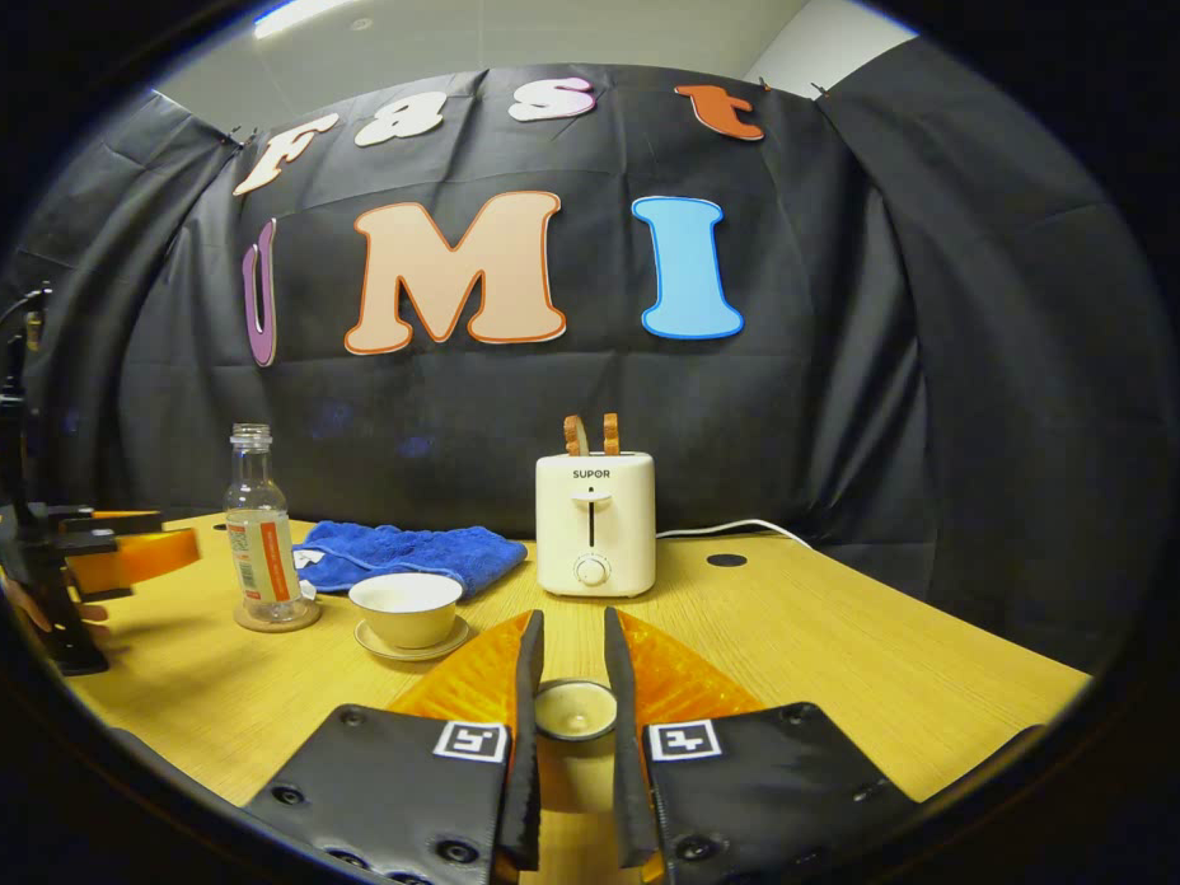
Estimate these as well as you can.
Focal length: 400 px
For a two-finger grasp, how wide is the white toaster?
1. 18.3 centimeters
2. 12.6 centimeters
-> 2.
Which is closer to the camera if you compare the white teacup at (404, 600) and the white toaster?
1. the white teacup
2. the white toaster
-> 1.
